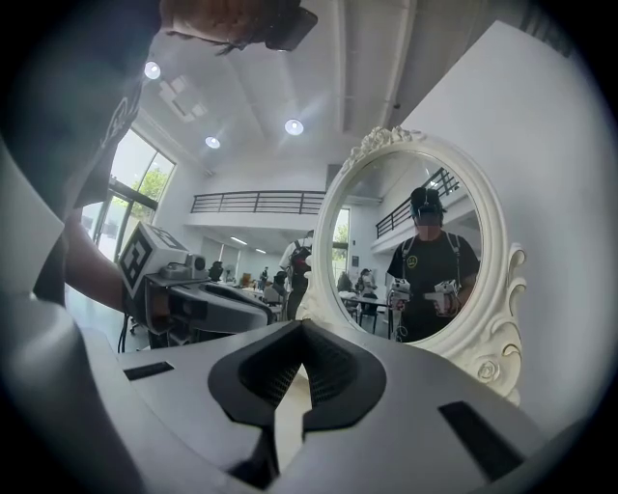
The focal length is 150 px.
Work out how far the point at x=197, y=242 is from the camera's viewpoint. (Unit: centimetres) Maybe 450.8 centimetres.
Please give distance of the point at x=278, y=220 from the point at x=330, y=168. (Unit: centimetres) Straight line: 235.1 centimetres.
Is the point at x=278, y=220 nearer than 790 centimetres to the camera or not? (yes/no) yes
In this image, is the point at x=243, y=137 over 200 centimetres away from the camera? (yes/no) yes
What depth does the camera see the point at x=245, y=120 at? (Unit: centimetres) Roughly 316.7 centimetres from the viewpoint.
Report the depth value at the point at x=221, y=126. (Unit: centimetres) Its depth is about 324.1 centimetres.
